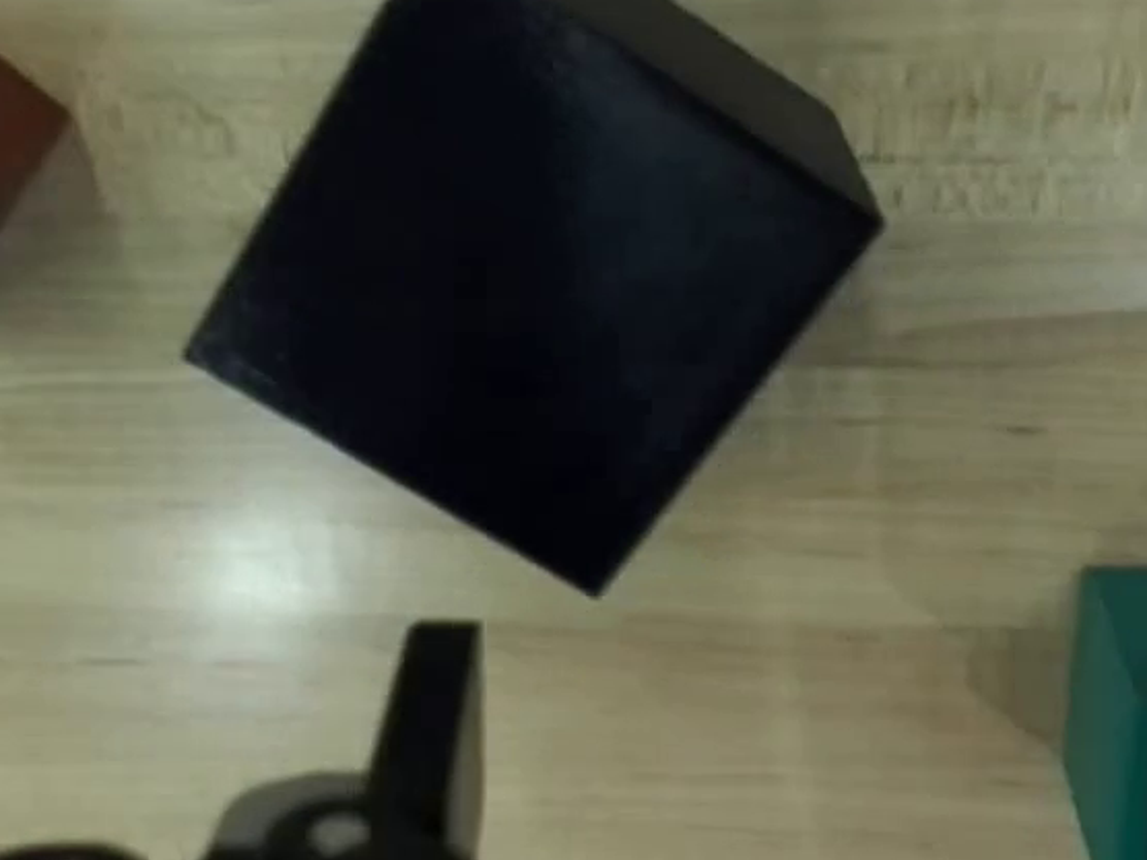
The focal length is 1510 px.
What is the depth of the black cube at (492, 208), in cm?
18.5
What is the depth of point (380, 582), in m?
0.29
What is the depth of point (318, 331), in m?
0.19
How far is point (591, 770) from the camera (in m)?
0.31
